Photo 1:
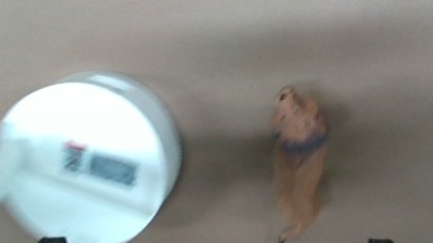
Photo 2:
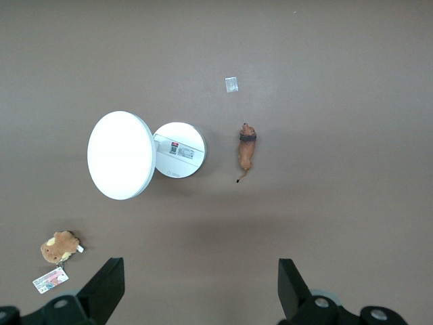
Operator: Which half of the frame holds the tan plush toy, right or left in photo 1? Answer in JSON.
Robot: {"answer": "right"}
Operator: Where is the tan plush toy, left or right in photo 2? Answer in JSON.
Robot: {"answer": "left"}
